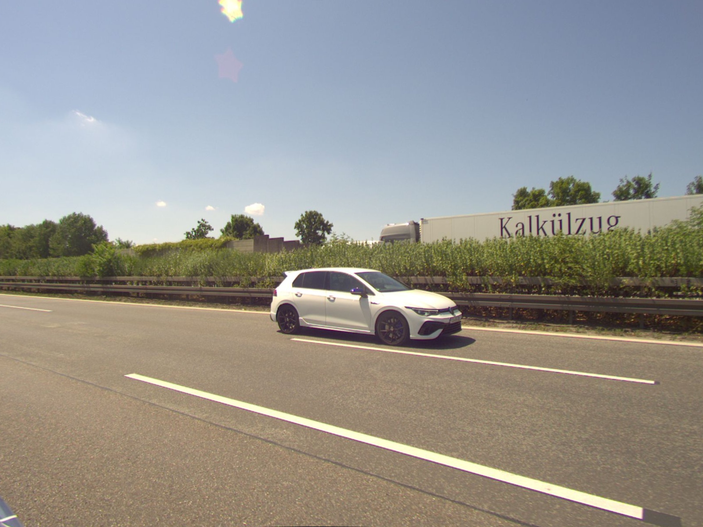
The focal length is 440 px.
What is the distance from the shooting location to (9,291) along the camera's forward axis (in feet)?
98.8

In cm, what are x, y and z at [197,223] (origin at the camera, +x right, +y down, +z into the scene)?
(-2208, -553, 6127)

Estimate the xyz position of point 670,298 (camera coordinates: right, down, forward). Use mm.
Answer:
(6312, 681, 9225)

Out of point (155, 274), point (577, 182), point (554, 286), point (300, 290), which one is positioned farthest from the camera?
point (577, 182)

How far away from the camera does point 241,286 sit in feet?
35.9

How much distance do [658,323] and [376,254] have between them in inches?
283

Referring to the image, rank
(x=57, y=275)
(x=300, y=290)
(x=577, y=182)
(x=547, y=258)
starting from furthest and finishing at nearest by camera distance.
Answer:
(x=577, y=182) → (x=57, y=275) → (x=547, y=258) → (x=300, y=290)

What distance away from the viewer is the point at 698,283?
9.14 m

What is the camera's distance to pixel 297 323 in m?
9.40

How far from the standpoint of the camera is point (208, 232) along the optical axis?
60.4 metres

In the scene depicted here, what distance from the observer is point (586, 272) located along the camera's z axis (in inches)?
398

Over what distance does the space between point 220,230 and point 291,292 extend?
148 ft

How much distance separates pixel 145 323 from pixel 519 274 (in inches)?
385

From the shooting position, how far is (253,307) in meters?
10.2

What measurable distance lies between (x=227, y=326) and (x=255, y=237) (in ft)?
136

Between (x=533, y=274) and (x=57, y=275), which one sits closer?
(x=533, y=274)

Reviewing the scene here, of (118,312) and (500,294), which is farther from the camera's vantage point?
(118,312)

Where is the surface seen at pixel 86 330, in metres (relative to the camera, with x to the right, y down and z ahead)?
(-6.49, 1.60, 10.30)

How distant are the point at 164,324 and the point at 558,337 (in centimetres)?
939

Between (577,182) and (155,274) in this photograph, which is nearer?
(155,274)

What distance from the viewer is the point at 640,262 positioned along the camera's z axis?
9689 millimetres

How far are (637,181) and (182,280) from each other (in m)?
27.6

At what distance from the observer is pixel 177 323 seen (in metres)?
11.1
